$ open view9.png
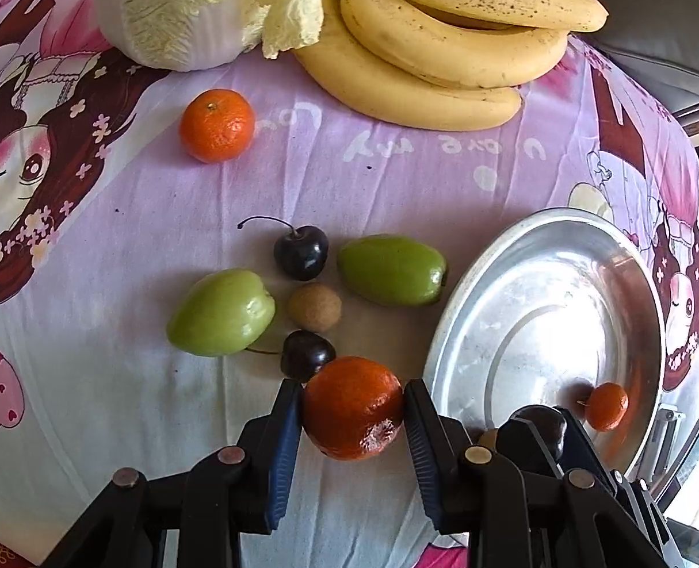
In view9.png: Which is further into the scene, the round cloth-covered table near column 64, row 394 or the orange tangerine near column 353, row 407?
the round cloth-covered table
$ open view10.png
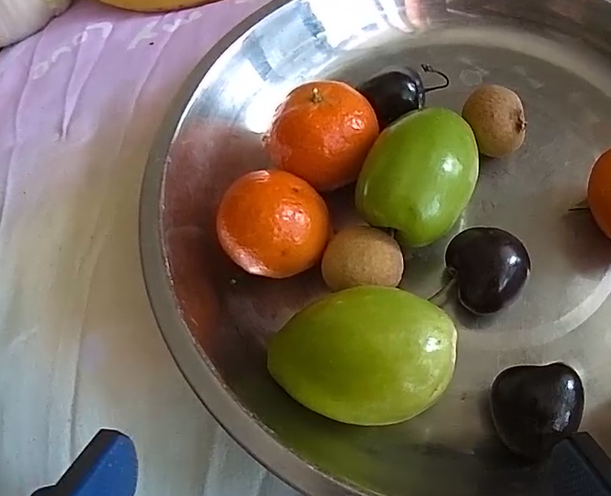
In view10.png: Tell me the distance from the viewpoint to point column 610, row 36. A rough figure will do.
18 cm
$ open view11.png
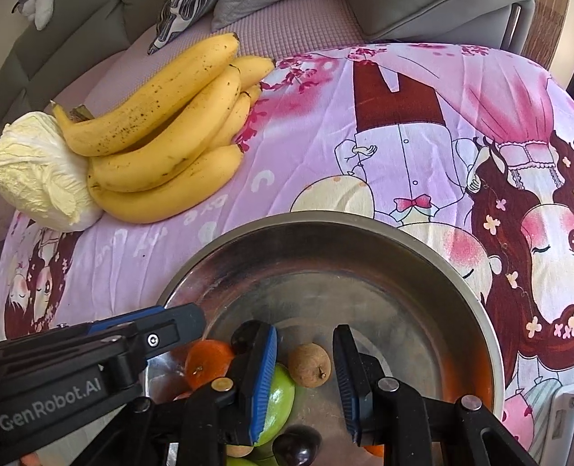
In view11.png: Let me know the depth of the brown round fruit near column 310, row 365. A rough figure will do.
14 cm
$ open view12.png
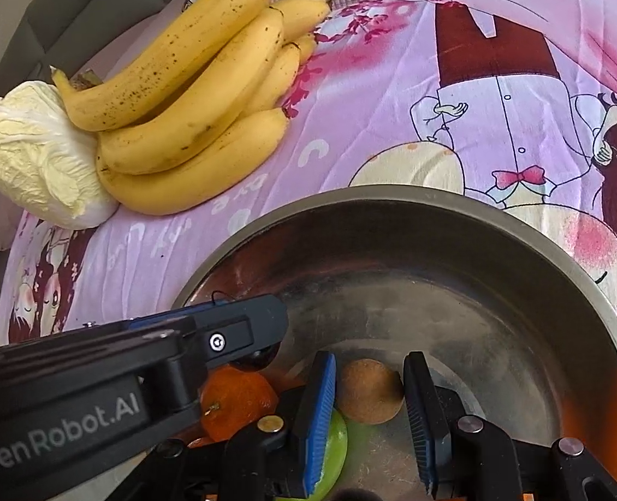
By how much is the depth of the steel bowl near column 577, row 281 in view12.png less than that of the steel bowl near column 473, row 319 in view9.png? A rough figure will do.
11 cm
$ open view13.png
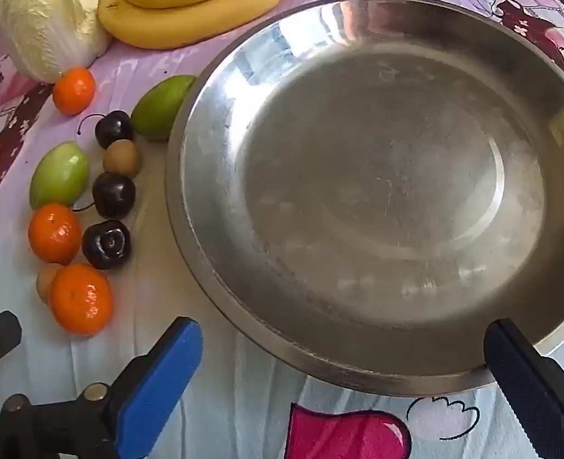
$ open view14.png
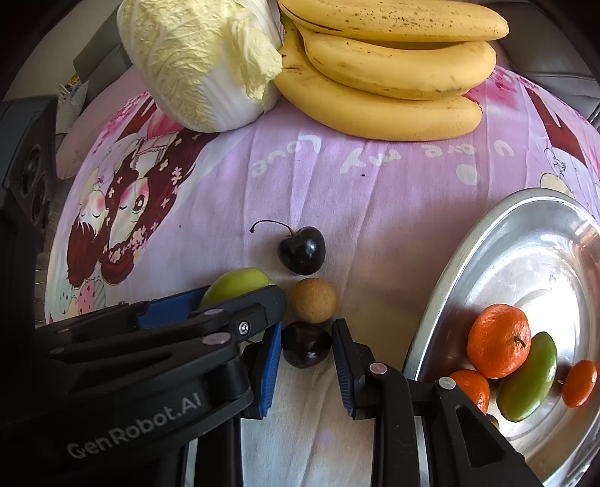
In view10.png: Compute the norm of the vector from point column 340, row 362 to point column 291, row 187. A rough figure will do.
6 cm
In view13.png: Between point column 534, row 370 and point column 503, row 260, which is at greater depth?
point column 503, row 260
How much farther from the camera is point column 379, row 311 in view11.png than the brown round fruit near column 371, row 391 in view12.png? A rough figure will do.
5 cm
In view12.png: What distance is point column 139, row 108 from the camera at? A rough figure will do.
20 cm
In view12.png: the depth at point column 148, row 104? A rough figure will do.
19 cm
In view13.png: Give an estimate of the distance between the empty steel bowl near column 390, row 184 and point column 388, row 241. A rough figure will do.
3 cm
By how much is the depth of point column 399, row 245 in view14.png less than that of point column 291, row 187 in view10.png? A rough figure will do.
3 cm
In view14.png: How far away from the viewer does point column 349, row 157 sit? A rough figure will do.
15 cm
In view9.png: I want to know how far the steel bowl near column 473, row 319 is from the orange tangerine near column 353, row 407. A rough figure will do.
12 cm
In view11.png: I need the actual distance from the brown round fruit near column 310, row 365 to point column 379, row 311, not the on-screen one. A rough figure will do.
6 cm
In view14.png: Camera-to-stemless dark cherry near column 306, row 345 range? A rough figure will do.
11 cm
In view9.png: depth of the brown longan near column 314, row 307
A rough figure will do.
17 cm
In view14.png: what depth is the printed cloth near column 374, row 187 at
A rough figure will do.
14 cm
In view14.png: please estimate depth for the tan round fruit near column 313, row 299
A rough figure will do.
12 cm
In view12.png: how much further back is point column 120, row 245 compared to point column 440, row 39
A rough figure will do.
7 cm
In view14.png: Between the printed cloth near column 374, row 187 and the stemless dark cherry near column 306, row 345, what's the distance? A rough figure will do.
11 cm
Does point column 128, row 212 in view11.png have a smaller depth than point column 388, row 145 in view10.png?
no
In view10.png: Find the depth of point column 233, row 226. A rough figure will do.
16 cm
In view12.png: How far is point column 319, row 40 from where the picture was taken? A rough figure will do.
26 cm
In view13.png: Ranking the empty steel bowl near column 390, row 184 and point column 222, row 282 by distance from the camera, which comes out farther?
the empty steel bowl near column 390, row 184
